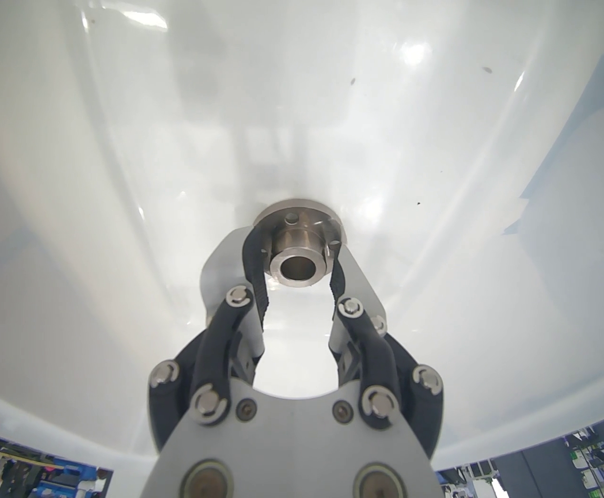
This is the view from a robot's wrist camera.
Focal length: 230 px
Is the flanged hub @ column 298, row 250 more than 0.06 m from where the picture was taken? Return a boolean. true
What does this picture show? A grey and black robot gripper has its two fingers on either side of a round, flanged metal part with a hole through its middle, with a shiny white surface behind it and some blurry clutter in the bottom corners.
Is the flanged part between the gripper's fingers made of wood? No, it looks like metal.
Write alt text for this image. A two-fingered robot gripper around a flanged metal part against a glossy white surface.
